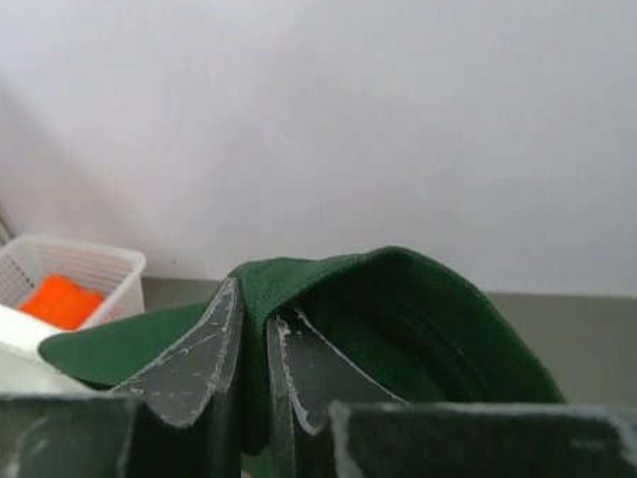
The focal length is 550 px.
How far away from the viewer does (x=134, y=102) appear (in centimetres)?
73.8

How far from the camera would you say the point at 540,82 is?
1.923ft

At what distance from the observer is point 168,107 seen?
2.395ft

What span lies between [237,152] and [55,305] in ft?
1.49

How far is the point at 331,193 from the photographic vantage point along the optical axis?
0.75 metres

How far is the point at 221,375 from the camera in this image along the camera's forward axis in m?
0.08

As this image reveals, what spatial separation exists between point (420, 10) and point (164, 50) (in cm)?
31.8

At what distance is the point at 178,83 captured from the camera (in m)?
0.70

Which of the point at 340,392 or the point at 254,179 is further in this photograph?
the point at 254,179

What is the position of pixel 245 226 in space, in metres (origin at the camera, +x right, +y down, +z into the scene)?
(-0.111, -0.020, 0.836)

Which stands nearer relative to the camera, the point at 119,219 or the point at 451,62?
the point at 451,62

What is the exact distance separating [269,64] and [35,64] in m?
0.35

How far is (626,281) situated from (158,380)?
0.76 m

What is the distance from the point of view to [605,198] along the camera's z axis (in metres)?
0.65

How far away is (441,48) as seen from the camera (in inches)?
23.17

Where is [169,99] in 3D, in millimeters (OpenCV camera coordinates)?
(-200, -187, 721)

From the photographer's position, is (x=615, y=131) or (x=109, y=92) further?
(x=109, y=92)
